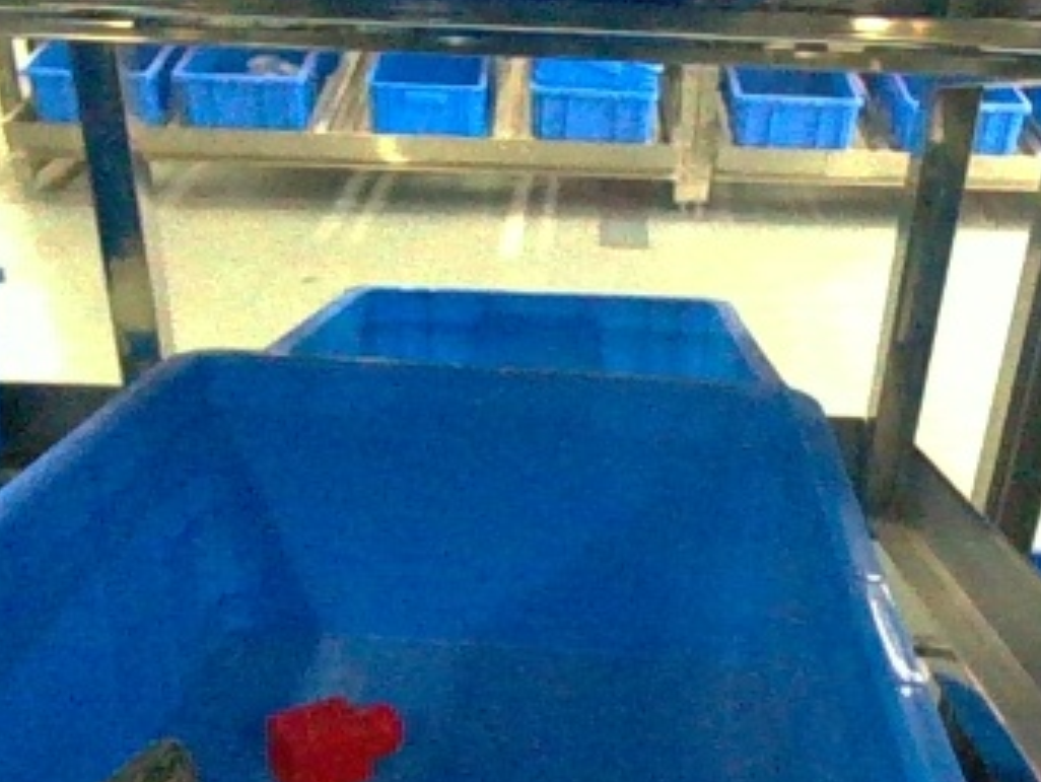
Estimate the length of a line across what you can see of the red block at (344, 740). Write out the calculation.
Real size ≈ 6.6 cm
Endpoints: (268, 766), (404, 721)
Size in pixels = √((404 − 268)² + (766 − 721)²) = 143 px
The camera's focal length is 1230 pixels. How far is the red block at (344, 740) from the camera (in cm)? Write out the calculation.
Depth = focal length × real size / size in pixels = 1230 × 6.6 / 143 = 56.8 cm
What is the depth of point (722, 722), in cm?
63.2
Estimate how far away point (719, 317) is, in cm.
102.0
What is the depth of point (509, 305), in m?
1.069
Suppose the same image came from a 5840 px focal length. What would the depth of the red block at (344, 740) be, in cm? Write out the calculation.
Depth = focal length × real size / size in pixels = 5840 × 6.6 / 143 = 269.5 cm
